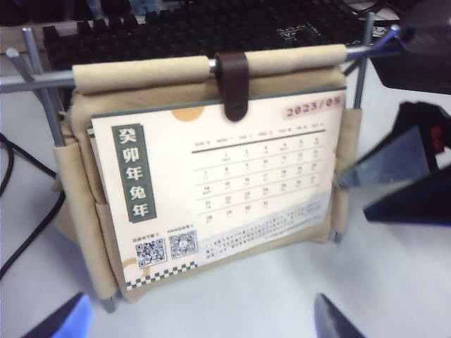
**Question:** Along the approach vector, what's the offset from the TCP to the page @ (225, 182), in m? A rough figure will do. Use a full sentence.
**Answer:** In the pointing direction, the distance still to close between the jaws and the page @ (225, 182) is 0.11 m.

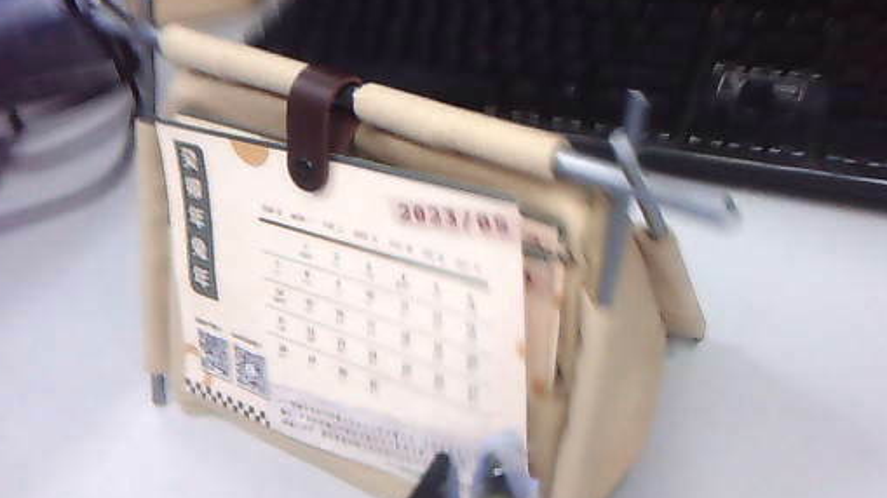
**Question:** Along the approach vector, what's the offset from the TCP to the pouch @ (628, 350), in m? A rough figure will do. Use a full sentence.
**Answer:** In the pointing direction, the distance still to close between the jaws and the pouch @ (628, 350) is 0.11 m.

